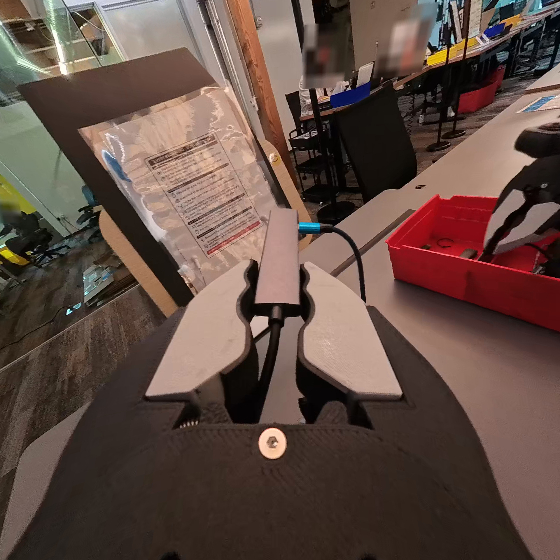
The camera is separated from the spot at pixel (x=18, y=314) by 3.0 meters.
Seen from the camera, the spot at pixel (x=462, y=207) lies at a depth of 0.5 meters.
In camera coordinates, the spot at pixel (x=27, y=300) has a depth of 3.3 meters.
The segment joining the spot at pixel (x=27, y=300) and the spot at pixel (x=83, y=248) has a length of 1.6 meters.
